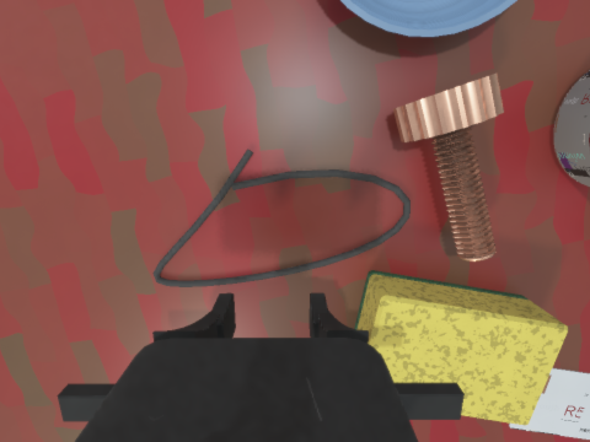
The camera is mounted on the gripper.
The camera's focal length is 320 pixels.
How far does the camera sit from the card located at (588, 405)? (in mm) The depth is 233 millimeters.
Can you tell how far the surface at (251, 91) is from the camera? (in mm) 188 millimeters.
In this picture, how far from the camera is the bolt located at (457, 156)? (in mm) It's about 163 millimeters away.
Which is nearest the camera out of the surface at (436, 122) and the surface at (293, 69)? The surface at (436, 122), by the look of it.
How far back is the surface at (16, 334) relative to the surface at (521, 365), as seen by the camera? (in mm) The surface at (16, 334) sits 46 millimeters further back.
